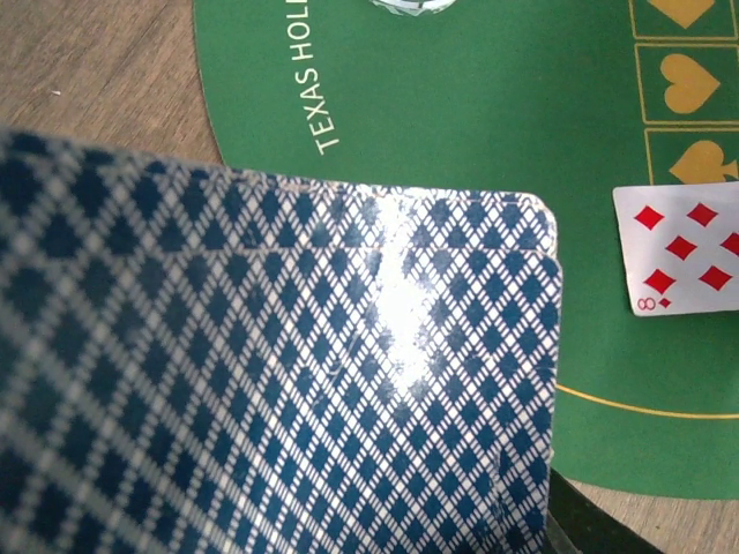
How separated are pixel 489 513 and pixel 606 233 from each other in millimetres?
187

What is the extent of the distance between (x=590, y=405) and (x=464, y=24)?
19.1cm

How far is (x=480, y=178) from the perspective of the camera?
0.21 m

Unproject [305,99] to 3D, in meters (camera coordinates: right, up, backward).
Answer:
(-0.032, 0.085, -0.212)

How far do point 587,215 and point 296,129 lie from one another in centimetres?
14.2

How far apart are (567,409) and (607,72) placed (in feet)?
0.54

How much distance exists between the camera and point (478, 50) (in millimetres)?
220

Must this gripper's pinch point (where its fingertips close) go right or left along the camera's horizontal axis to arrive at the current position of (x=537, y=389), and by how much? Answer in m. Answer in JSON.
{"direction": "right", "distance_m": 0.021}

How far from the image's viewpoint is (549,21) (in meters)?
0.23

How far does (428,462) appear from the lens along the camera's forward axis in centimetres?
6.0

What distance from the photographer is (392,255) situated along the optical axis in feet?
0.19

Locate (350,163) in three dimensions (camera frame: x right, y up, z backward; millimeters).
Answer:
(-11, 54, -209)

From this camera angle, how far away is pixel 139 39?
21.3 cm

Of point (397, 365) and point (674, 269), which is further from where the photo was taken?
point (674, 269)

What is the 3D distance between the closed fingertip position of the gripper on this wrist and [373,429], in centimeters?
3.8

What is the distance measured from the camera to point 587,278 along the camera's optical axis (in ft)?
0.69

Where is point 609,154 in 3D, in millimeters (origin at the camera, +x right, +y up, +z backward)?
(114, 62, -217)

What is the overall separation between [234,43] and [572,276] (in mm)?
193

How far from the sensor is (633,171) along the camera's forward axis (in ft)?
0.71

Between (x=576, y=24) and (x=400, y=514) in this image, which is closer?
(x=400, y=514)

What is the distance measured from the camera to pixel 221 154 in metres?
0.21

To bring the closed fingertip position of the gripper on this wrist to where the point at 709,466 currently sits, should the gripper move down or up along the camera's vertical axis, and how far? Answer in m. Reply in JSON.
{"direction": "down", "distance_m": 0.049}

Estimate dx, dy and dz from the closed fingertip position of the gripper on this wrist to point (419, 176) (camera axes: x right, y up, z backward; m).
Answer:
(0.021, 0.083, -0.115)

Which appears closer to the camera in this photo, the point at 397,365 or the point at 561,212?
the point at 397,365

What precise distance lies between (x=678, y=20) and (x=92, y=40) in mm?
290
